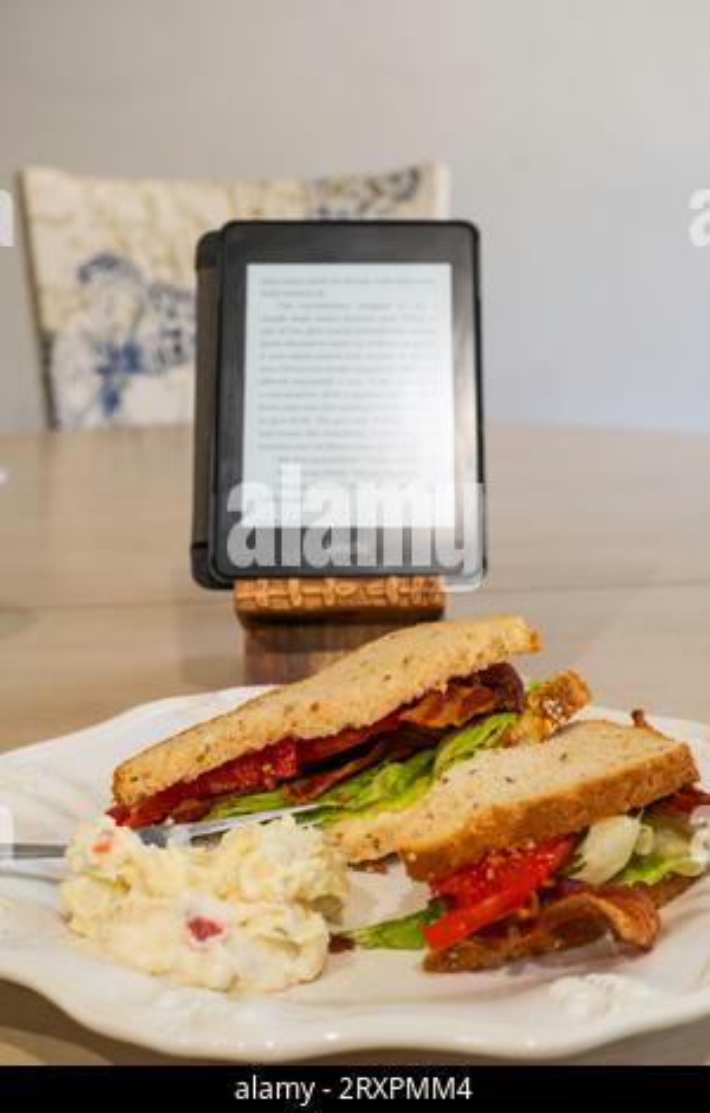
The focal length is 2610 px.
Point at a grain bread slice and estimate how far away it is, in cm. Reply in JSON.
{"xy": [332, 697], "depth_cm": 69.1}
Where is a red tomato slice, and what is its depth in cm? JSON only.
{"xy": [493, 889], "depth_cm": 58.7}
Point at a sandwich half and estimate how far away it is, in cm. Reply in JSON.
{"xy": [358, 735], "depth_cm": 69.2}
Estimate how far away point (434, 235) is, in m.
0.839
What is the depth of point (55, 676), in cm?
81.4
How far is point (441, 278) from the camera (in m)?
0.839
